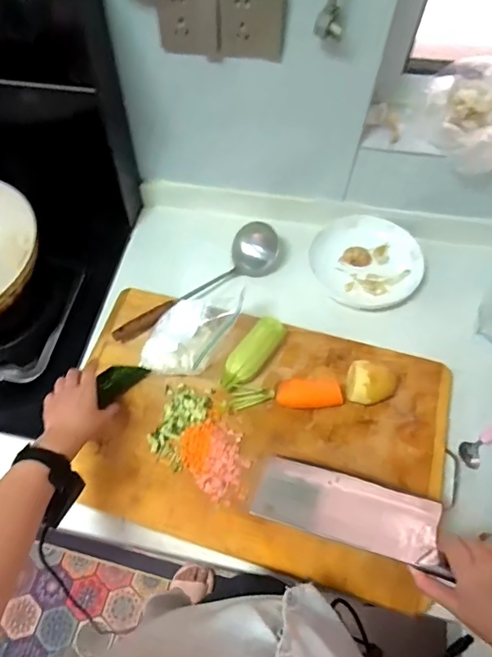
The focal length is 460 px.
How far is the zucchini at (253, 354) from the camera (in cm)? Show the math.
Edges: (277, 320), (224, 388)
Actual size ≈ 13.2 cm
Apparent size = √((277 - 224)² + (388 - 320)²) = 86 px
Distance from the camera = focal length · actual size / apparent size = 460 · 13.2 / 86 = 70.6 cm
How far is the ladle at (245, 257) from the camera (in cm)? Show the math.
Edges: (124, 342), (269, 225)
Actual size ≈ 31.4 cm
Apparent size = √((269 - 124)² + (342 - 225)²) = 186 px
Distance from the camera = focal length · actual size / apparent size = 460 · 31.4 / 186 = 77.7 cm
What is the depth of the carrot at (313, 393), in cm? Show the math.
Edges: (275, 394), (343, 394)
Actual size ≈ 9.9 cm
Apparent size = 343 - 275 = 68 px
Distance from the camera = focal length · actual size / apparent size = 460 · 9.9 / 68 = 67.0 cm
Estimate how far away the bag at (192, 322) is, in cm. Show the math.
Edges: (227, 283), (166, 375)
Actual size ≈ 17.0 cm
Apparent size = √((227 - 166)² + (375 - 283)²) = 110 px
Distance from the camera = focal length · actual size / apparent size = 460 · 17.0 / 110 = 71.1 cm
